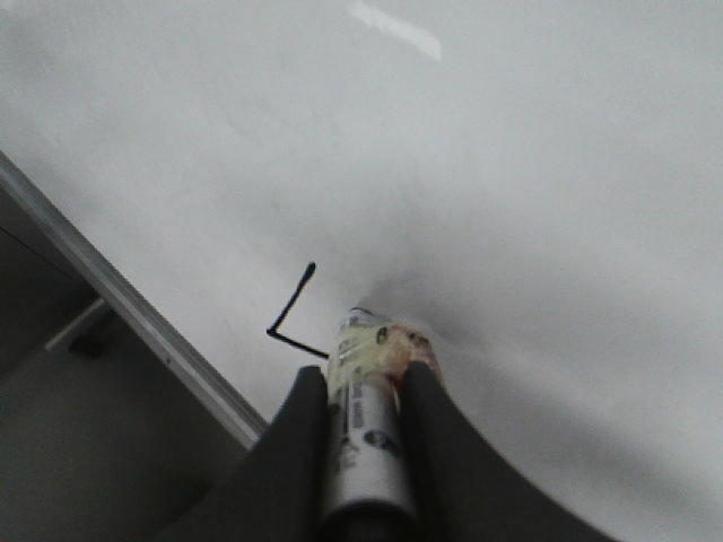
Between the surface at <550, 482> and the surface at <540, 393>, what's the distance (inches)? Return JSON. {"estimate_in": 1.2}
Between the surface at <664, 101> and the surface at <623, 470>, what's the distance (inches)? Return JSON. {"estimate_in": 4.1}
Between the surface at <172, 200> and the surface at <476, 37>, what's the distance (inches)? Return JSON. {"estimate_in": 6.3}
In this picture, how far from the camera is the surface at <664, 101> (inches)? Return JSON. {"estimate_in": 5.5}
Checking: how far is the surface at <550, 482> from my camera right now (inches)? Return JSON. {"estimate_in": 7.1}
Tell me how far into the scene the surface at <476, 37> sits, measured from the camera. Report lengths in inches. Return JSON. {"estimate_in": 6.4}
Is the surface at <623, 470> further back in the scene than the surface at <172, 200>? Return JSON. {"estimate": false}
